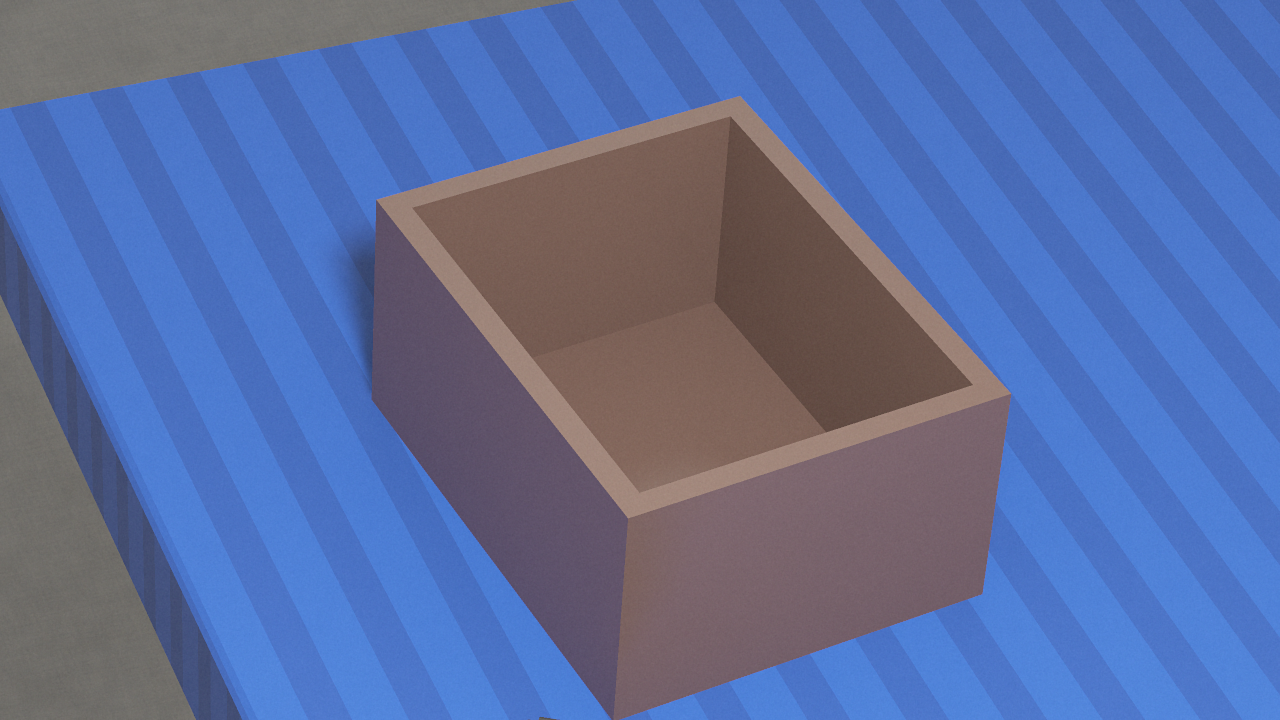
The distance of the tray at column 678, row 377 from the spot at column 457, row 239 is about 5.7 cm.
The tray at column 678, row 377 lies at roughly 87.6 cm from the camera.
The spot at column 824, row 533 lies at a distance from the spot at column 851, row 401 of about 5.5 cm.
Between the spot at column 744, row 23 and the spot at column 951, row 348, the one closer to the camera is the spot at column 951, row 348.
The range from the camera to the spot at column 1092, row 315 is 90.3 cm.
The depth of the spot at column 742, row 143 is 86.4 cm.
